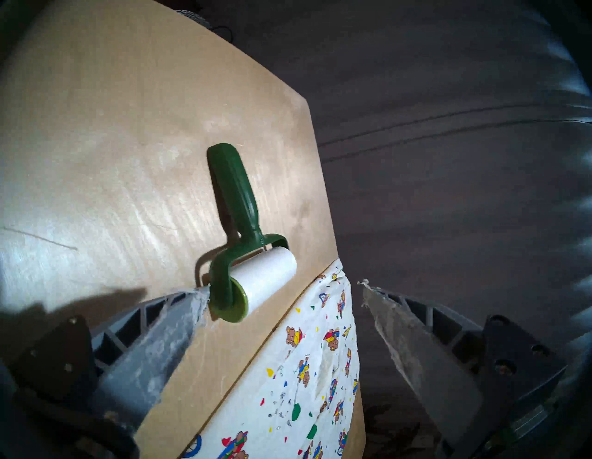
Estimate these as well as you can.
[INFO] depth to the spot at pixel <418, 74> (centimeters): 91
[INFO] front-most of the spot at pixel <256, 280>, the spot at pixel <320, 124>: spot at pixel <256, 280>
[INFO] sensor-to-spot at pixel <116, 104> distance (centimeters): 13
